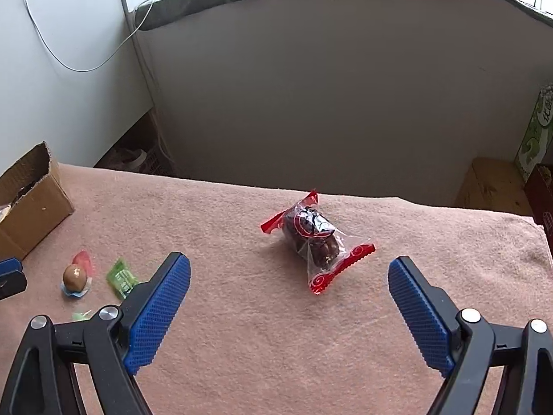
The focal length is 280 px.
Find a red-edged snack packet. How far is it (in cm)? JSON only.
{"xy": [321, 244], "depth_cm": 19.0}
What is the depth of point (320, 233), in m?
0.186
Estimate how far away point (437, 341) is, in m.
0.063
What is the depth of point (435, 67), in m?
0.513
